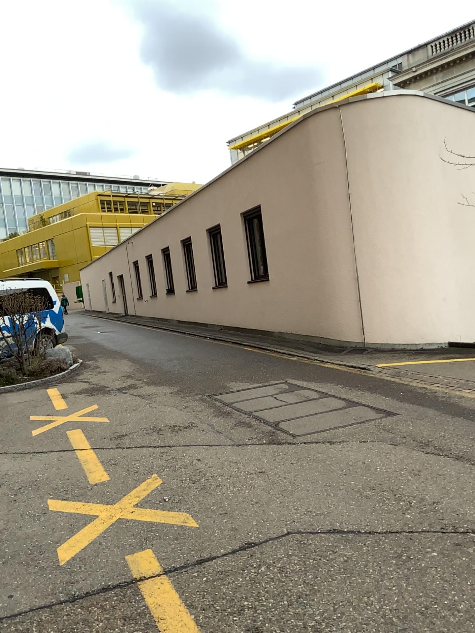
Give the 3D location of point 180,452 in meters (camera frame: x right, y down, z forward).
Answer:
(-0.47, 1.21, 4.45)

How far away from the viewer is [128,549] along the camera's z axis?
115 inches

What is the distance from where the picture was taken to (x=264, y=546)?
2795mm

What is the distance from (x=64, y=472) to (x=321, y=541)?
2.27 m

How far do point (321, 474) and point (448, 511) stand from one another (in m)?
0.94

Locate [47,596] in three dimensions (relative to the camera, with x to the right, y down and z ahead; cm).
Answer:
(-90, 137, 251)

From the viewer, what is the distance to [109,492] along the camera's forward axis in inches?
148

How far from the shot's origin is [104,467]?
4.22 meters

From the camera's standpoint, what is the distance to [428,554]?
103 inches

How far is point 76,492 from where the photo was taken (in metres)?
3.80

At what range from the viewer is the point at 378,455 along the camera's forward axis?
402 centimetres

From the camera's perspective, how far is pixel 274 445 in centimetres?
448

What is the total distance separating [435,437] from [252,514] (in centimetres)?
189

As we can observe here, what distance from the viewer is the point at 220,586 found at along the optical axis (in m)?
2.48

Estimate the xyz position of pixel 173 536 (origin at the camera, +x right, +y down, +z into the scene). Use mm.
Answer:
(-362, 1299, 3006)
